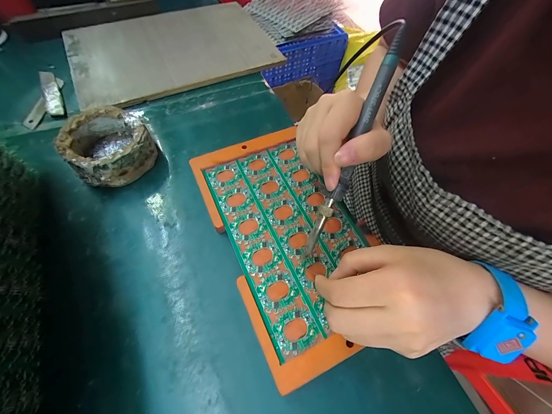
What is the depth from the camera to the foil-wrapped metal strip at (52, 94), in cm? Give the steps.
Opposite edges: (48, 71), (56, 116)
True span parallel to the image plane ≈ 6.3 cm
Span in pixels = √((56 - 48)² + (116 - 71)²) = 46 px
Focal length ≈ 240 px
Distance = focal length · true span / span in pixels = 240 · 6.3 / 46 = 32.9 cm
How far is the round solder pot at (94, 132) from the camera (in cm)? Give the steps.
Opposite edges: (55, 147), (157, 148)
True span parallel to the image plane ≈ 11.4 cm
Span in pixels = √((157 - 55)² + (148 - 147)²) = 102 px
Distance = focal length · true span / span in pixels = 240 · 11.4 / 102 = 26.8 cm
